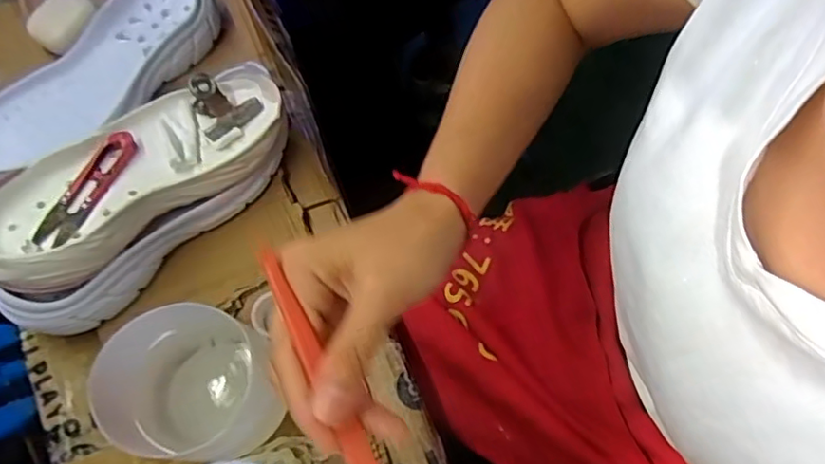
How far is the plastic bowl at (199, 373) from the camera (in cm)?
38.8
